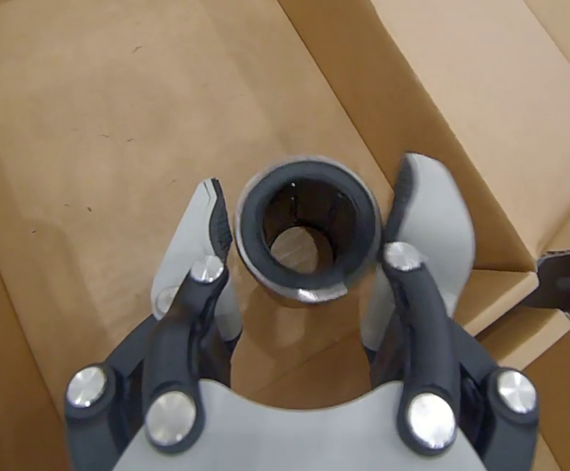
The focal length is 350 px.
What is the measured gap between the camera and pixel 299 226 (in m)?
0.188

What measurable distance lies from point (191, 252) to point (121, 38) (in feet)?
0.559

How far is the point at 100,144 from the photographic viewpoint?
19.1 cm

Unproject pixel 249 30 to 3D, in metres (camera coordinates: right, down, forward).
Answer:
(-0.025, -0.127, 0.202)

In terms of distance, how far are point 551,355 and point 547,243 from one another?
0.058 metres

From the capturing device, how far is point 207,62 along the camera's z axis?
0.199m

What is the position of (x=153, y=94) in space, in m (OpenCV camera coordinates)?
(-0.077, -0.080, 0.196)

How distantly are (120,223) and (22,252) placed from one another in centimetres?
4.9

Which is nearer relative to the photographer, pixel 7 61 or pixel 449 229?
pixel 449 229

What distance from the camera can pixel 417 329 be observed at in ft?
0.244

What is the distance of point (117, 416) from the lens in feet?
0.245

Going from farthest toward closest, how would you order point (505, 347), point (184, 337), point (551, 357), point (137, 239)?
point (137, 239), point (551, 357), point (505, 347), point (184, 337)

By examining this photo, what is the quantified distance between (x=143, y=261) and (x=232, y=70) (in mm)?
118

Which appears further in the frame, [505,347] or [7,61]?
[7,61]

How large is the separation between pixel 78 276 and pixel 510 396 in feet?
0.620

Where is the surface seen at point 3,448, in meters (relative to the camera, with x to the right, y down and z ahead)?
(-0.104, 0.079, 0.140)

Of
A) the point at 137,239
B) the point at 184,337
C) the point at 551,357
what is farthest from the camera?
the point at 137,239

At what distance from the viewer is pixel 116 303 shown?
0.607 ft

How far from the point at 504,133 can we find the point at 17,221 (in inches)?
9.57

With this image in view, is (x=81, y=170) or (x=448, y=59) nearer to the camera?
(x=448, y=59)

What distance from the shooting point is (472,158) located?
13.3 centimetres

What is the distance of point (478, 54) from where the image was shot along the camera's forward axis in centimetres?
15.8

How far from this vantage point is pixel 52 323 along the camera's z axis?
182mm
